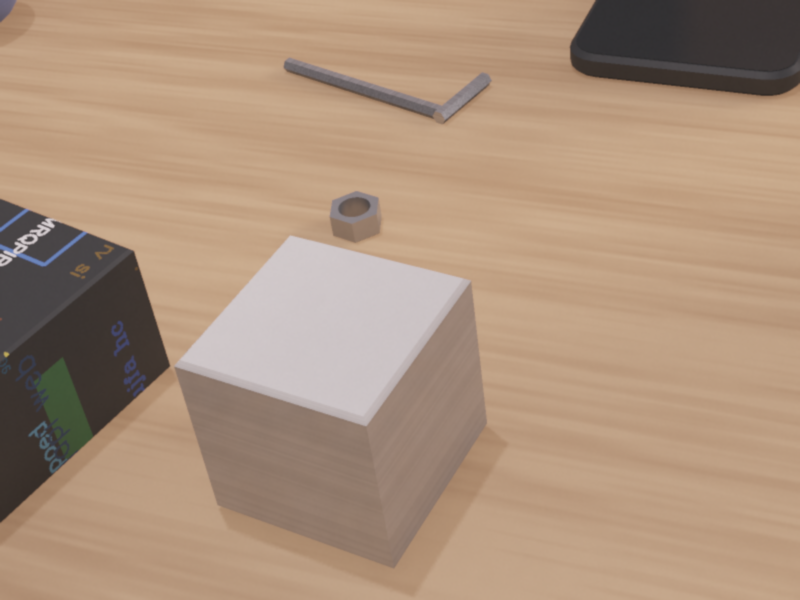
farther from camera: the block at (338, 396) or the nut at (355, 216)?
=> the nut
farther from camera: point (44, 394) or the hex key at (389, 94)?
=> the hex key at (389, 94)
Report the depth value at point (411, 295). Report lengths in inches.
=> roughly 11.0 in
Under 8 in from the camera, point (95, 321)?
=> no
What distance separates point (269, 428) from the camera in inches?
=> roughly 10.6 in
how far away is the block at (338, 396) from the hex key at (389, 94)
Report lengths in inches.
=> roughly 6.9 in
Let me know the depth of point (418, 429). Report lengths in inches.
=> roughly 10.8 in
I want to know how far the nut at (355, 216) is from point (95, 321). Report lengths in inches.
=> roughly 3.6 in
